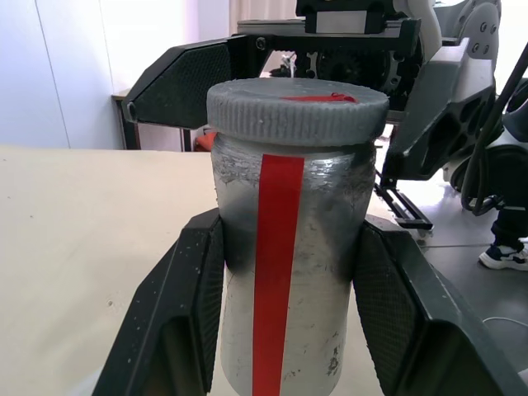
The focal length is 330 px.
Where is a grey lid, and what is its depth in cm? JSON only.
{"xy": [246, 109], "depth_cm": 6.9}
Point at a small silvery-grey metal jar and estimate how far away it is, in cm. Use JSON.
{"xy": [323, 123], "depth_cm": 6.7}
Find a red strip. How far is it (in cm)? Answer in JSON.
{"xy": [281, 172], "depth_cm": 7.2}
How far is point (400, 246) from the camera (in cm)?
7.4
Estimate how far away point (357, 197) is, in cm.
7.8
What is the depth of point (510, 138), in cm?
26.0
